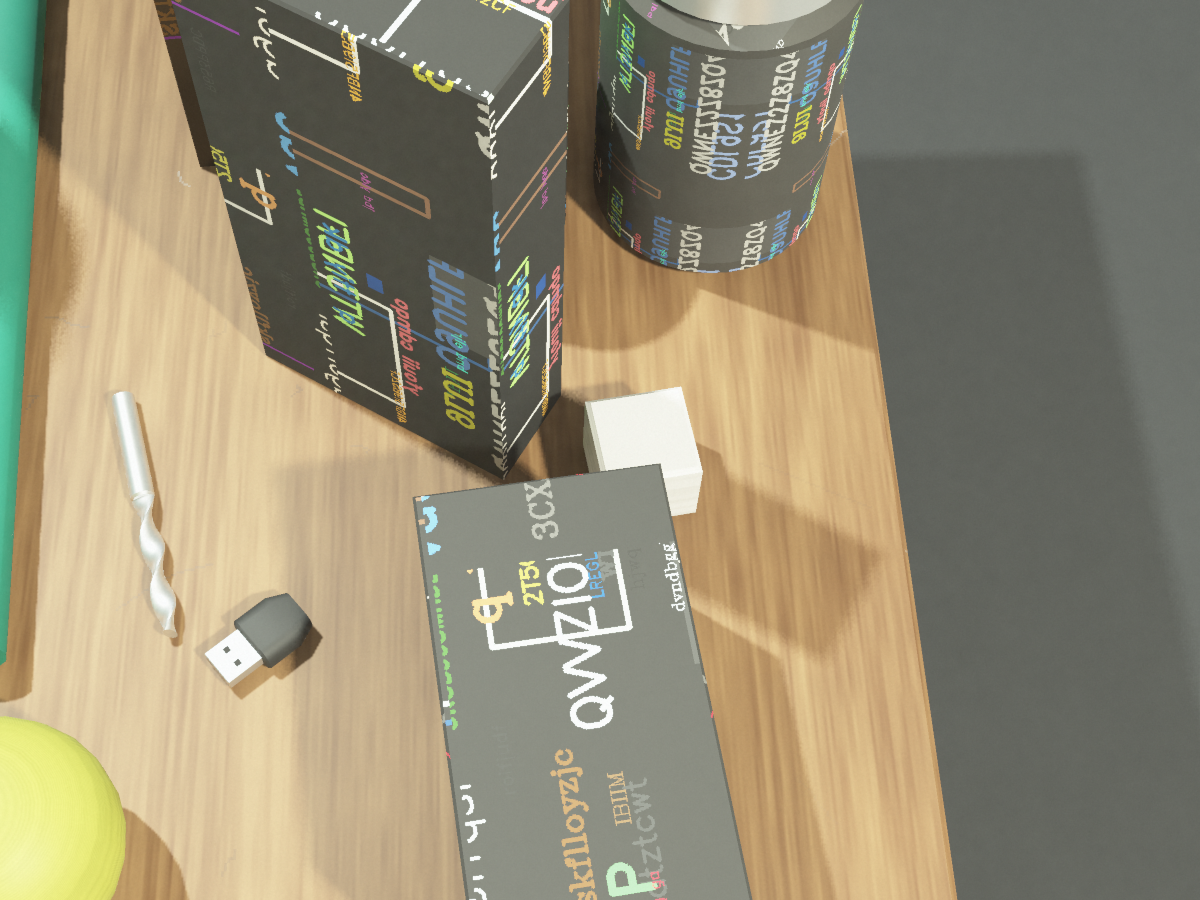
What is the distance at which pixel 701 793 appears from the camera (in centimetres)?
41.4

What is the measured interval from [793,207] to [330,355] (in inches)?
6.09

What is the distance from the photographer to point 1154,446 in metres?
1.29

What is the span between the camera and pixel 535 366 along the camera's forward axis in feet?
1.68

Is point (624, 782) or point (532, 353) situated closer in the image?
point (624, 782)

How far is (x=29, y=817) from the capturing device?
0.42 m

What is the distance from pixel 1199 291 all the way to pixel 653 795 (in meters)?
1.07

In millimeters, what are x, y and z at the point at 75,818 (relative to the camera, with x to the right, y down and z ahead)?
(-131, 92, 432)

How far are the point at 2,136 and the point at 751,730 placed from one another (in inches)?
12.15

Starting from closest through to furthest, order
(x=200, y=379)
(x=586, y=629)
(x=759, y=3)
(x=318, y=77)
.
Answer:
(x=318, y=77) < (x=586, y=629) < (x=759, y=3) < (x=200, y=379)

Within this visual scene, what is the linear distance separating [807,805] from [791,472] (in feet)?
0.35

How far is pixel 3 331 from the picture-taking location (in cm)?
53.3

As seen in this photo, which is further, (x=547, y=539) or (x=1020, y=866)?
(x=1020, y=866)

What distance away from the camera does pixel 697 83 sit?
0.49 metres

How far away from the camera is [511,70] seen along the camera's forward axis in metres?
0.38

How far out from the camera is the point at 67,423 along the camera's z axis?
54.3 cm

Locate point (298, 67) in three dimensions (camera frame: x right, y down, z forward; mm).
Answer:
(-71, -90, 408)

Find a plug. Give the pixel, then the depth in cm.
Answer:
[260, 638], 50.0 cm
